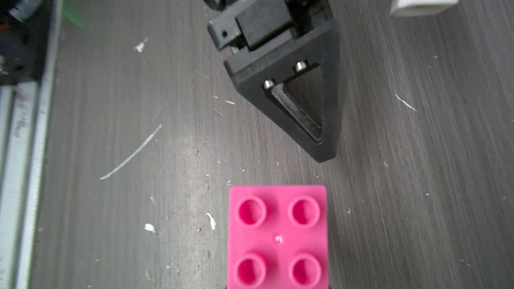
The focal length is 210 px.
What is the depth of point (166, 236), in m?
0.198
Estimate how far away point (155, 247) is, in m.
0.197
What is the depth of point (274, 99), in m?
0.140
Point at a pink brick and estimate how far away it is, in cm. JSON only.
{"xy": [278, 230], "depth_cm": 7.2}
